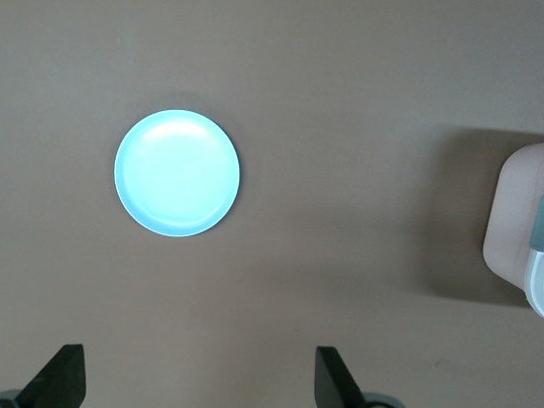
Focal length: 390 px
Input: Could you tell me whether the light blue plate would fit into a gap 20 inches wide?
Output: Yes.
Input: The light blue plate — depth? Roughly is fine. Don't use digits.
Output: Twenty-three inches.
